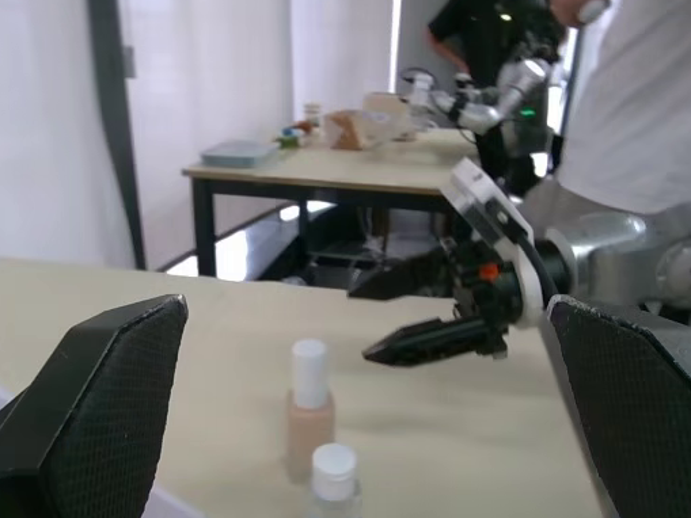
Can you tell me whether the spot at pixel [629, 316] or the spot at pixel [588, 246] is closer to the camera? Answer: spot at pixel [629, 316]
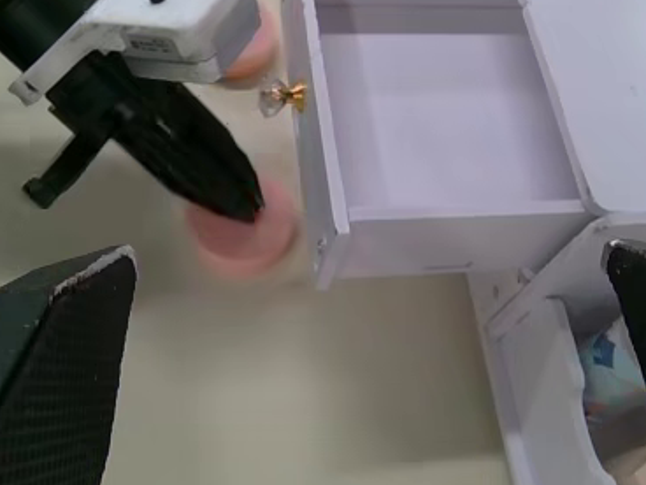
Can you tell me whether the spot at pixel [518, 248] or the spot at pixel [618, 289] is closer to the camera? Answer: spot at pixel [618, 289]
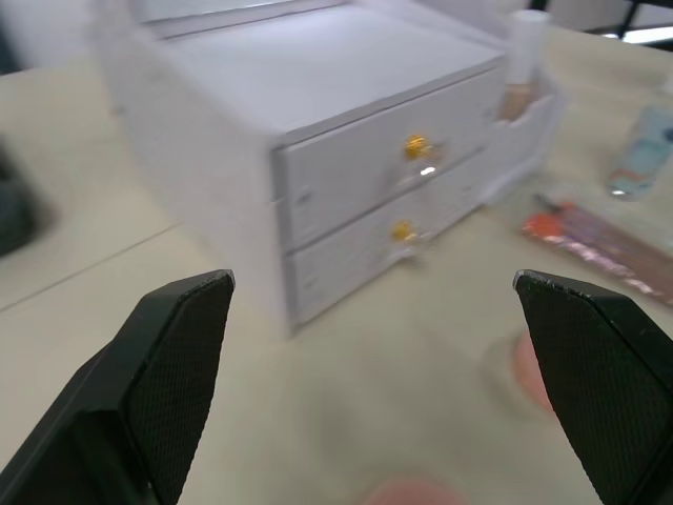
Can you tell me whether the spot at pixel [543, 199] or the spot at pixel [259, 148] is closer to the camera? Answer: spot at pixel [259, 148]
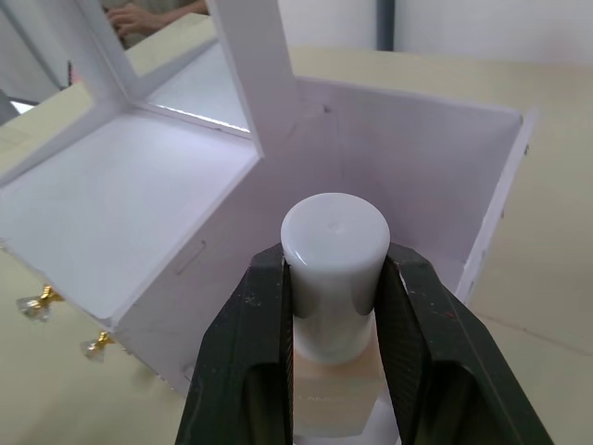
Can you tell me whether the spot at pixel [243, 308] or the spot at pixel [123, 195] is closer to the camera? Answer: spot at pixel [243, 308]
